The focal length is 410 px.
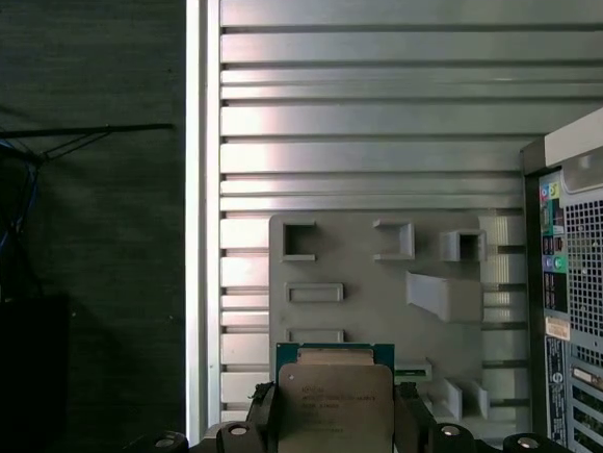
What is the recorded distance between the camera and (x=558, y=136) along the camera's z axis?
0.35 meters

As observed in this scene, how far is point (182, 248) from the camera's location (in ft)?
4.15

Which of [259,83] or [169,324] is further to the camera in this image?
[169,324]

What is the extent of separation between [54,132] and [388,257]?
103.3cm

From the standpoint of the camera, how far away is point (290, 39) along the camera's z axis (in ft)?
1.46

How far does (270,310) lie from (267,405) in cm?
28.8

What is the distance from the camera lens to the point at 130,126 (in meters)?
1.25

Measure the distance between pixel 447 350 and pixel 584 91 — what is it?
31.2cm

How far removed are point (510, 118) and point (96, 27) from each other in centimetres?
136.1

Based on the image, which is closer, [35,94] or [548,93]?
[548,93]

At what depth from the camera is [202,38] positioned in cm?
44.8

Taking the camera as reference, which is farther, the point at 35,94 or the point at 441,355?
the point at 35,94

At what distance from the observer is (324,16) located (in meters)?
0.45

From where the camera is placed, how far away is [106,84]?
1.32 meters

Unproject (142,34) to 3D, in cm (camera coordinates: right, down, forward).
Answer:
(-50.3, -60.7, 132.4)

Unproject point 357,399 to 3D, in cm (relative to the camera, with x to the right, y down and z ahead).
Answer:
(2.1, 6.4, 15.2)

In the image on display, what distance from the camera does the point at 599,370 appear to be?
325 millimetres
